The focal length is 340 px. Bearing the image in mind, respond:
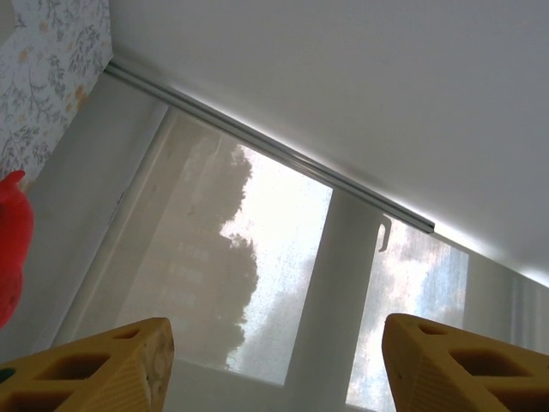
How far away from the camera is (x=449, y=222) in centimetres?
107.5

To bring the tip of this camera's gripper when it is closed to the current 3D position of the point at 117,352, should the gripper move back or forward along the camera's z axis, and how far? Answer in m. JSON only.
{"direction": "back", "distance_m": 0.022}

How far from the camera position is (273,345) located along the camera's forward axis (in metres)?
0.869

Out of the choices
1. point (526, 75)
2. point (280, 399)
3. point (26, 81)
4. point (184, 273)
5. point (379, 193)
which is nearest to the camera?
point (26, 81)

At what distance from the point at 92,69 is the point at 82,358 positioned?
0.695 metres

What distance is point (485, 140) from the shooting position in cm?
68.1

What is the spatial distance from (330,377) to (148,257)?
1.972 ft

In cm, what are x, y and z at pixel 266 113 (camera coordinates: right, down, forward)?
(-1.1, -22.1, 80.7)

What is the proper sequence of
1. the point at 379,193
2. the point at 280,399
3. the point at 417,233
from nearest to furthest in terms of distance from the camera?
the point at 280,399, the point at 379,193, the point at 417,233

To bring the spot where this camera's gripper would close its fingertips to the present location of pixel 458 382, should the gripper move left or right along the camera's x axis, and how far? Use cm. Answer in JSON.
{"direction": "right", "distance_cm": 3.1}

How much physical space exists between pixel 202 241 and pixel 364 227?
518 millimetres

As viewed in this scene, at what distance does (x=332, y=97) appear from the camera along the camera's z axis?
0.692 metres

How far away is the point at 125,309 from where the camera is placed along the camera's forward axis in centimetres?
73.8

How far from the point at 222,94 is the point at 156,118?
0.591 feet

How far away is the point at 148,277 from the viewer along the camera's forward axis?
770 mm

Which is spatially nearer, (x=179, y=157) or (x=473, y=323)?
(x=179, y=157)

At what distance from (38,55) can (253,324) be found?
27.51 inches

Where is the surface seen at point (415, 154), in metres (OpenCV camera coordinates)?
(0.339, -0.122, 0.788)

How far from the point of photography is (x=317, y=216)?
980mm

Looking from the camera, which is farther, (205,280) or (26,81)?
(205,280)

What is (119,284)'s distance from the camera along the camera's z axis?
0.741 metres

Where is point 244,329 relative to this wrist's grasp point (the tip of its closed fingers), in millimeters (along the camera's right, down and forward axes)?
(-69, 272, 748)

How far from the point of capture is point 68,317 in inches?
26.73

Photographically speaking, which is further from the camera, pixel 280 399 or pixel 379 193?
pixel 379 193

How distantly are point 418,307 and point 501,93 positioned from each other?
76.2cm

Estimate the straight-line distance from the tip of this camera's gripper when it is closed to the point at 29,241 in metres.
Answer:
0.527

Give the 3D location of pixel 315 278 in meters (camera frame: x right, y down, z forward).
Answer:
(0.126, 0.204, 0.955)
